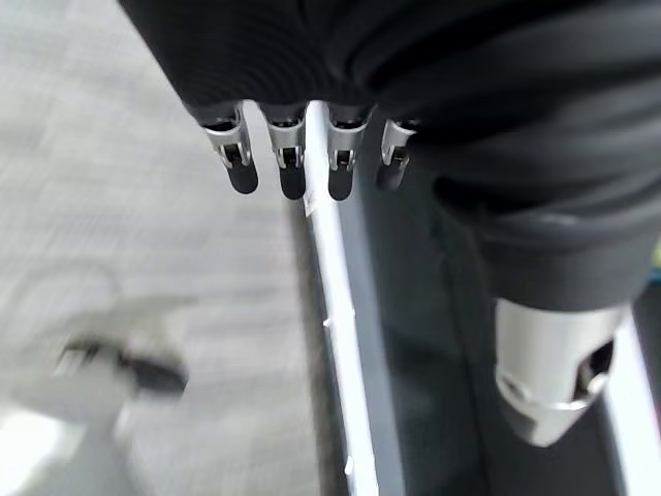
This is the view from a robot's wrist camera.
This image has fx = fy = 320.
Which of the two, the surface at 431,114 or the surface at 338,430, is further from the camera?
surface at 338,430
How far away does the surface at 201,351 sit from the point where this was shot (millimetres)? Digits only.
609
Is the surface at 48,257 at less than 300 mm from the camera? (yes/no)
no
Check the photo: how much farther is the surface at 288,298 than the surface at 580,96 (millimetres)? Digits only.
666
Give me the range from the camera to the surface at 533,271. I need it in millimetres. Digits only.
55
